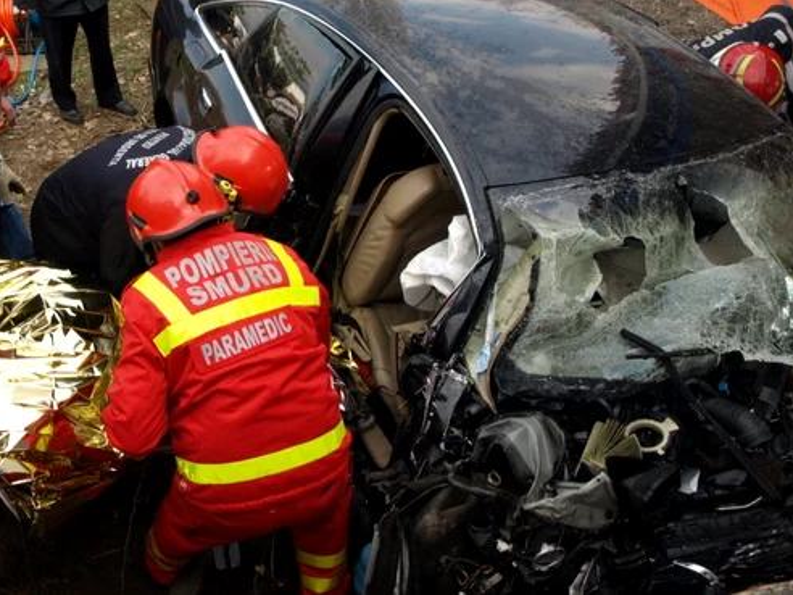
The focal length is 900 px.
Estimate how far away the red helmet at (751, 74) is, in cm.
417.2
